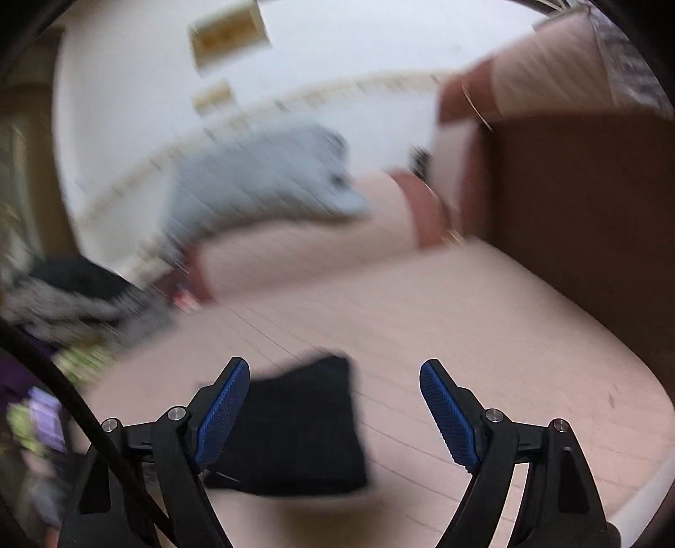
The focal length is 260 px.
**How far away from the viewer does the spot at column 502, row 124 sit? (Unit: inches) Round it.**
Approx. 17 in

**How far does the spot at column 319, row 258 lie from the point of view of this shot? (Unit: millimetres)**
Approx. 709 mm

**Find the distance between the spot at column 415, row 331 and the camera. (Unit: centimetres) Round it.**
Approx. 41 cm

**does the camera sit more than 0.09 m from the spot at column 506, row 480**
No

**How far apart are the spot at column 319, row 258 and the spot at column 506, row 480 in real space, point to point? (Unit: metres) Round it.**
Approx. 0.69 m

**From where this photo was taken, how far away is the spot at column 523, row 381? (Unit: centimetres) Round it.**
Approx. 25 cm

